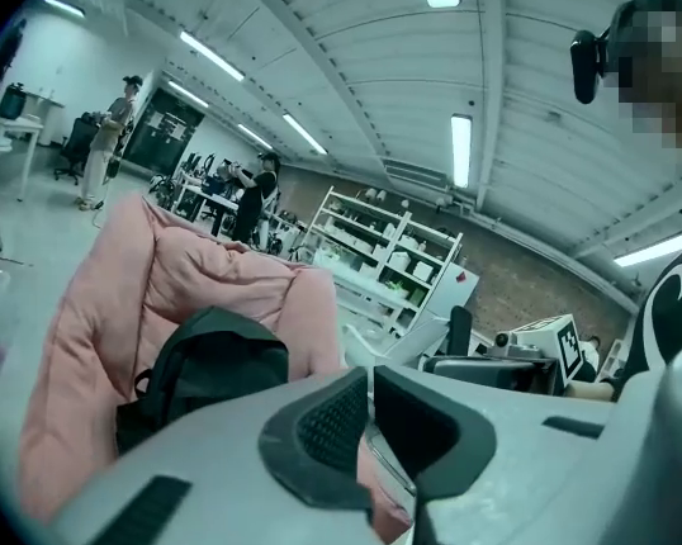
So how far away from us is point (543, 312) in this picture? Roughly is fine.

roughly 90 inches

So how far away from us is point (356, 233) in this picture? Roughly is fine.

roughly 155 inches

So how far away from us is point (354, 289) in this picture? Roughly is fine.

roughly 56 inches

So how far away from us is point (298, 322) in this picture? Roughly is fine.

roughly 21 inches

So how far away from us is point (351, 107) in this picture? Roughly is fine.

roughly 92 inches

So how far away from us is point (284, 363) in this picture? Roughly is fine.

roughly 14 inches

